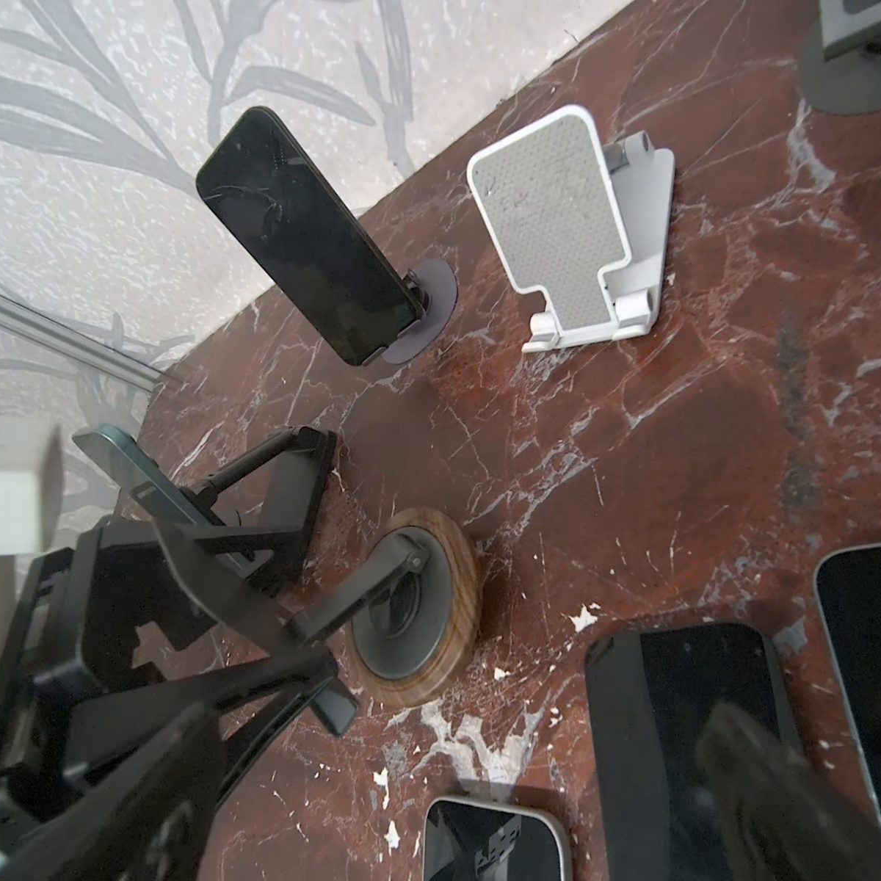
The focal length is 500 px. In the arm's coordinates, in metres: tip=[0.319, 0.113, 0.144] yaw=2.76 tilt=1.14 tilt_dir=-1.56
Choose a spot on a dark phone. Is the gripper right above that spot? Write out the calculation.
Dark phone: pixel (261, 185)
Going straight down, the gripper lands at: (673, 737)
Gap right in the picture: about -0.136 m
Gap up in the picture: about 0.273 m
Picture right, in the arm's axes = (cos(yaw), sin(yaw)) = (cos(2.76), sin(2.76)) = (-0.928, 0.372)
Picture up, in the arm's axes = (-sin(yaw), cos(yaw)) = (-0.372, -0.928)
Move = gap right * picture right + gap up * picture up = -0.136 * (-0.928, 0.372) + 0.273 * (-0.372, -0.928) = (0.025, -0.304) m
Goal = tip + move = (0.319, 0.113) + (0.025, -0.304) = (0.344, -0.191) m
Distance to move = sqrt(0.025^2 + (-0.304)^2) = 0.305 m
Lined up (within 0.02 m)? 0.305 >= 0.02, so no
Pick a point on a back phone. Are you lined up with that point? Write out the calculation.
Back phone: pixel (486, 842)
Going straight down, the gripper lands at: (673, 737)
Gap right in the picture: about -0.084 m
Gap up in the picture: about -0.034 m
Picture right, in the arm's axes = (cos(yaw), sin(yaw)) = (cos(2.76), sin(2.76)) = (-0.928, 0.372)
Picture up, in the arm's axes = (-sin(yaw), cos(yaw)) = (-0.372, -0.928)
Move = gap right * picture right + gap up * picture up = -0.084 * (-0.928, 0.372) + (-0.034) * (-0.372, -0.928) = (0.091, 0.000) m
Goal = tip + move = (0.319, 0.113) + (0.091, 0.000) = (0.410, 0.113) m
Distance to move = sqrt(0.091^2 + 0.000^2) = 0.091 m
Lined up (within 0.02 m)? 0.091 >= 0.02, so no
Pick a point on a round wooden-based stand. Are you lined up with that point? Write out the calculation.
Round wooden-based stand: pixel (412, 634)
Going straight down, the gripper lands at: (673, 737)
Gap right in the picture: about -0.106 m
Gap up in the picture: about 0.043 m
Picture right, in the arm's axes = (cos(yaw), sin(yaw)) = (cos(2.76), sin(2.76)) = (-0.928, 0.372)
Picture up, in the arm's axes = (-sin(yaw), cos(yaw)) = (-0.372, -0.928)
Move = gap right * picture right + gap up * picture up = -0.106 * (-0.928, 0.372) + 0.043 * (-0.372, -0.928) = (0.082, -0.079) m
Goal = tip + move = (0.319, 0.113) + (0.082, -0.079) = (0.401, 0.034) m
Distance to move = sqrt(0.082^2 + (-0.079)^2) = 0.114 m
Lined up (within 0.02 m)? 0.114 >= 0.02, so no
